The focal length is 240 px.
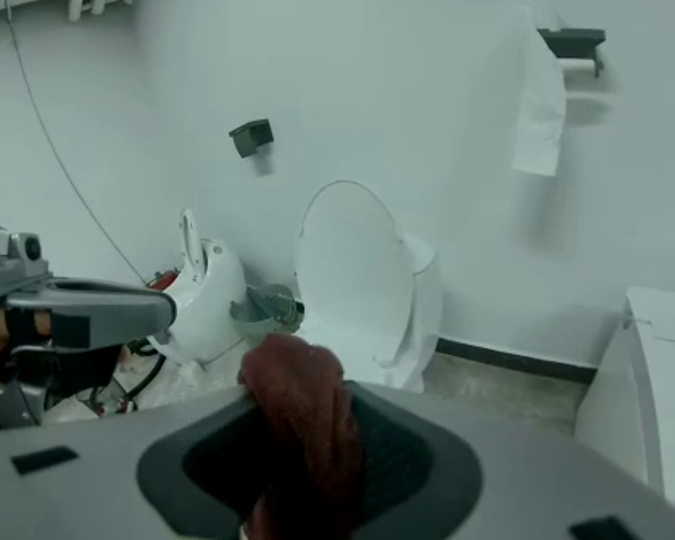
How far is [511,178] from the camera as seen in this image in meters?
0.602

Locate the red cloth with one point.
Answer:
(303, 448)

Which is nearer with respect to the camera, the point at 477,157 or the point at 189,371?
the point at 477,157

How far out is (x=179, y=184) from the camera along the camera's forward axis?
5.291 ft

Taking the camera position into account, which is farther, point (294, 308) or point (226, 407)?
point (294, 308)

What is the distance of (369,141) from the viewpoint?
2.541 feet

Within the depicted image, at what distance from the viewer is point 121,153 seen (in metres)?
1.241

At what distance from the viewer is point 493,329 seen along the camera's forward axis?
864 millimetres

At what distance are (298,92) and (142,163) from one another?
56.25 inches

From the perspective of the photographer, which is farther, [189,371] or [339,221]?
[189,371]

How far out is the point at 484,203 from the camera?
2.240 ft

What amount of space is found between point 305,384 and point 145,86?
2.366 meters

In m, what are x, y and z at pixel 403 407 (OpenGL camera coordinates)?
(0.024, -0.048, -0.080)

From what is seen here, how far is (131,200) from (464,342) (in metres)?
2.217

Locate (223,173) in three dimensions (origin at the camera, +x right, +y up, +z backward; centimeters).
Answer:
(-67.3, 57.9, -128.2)

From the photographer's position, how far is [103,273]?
1.264 m

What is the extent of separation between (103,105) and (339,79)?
177.8 cm

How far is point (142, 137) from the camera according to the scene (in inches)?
52.50
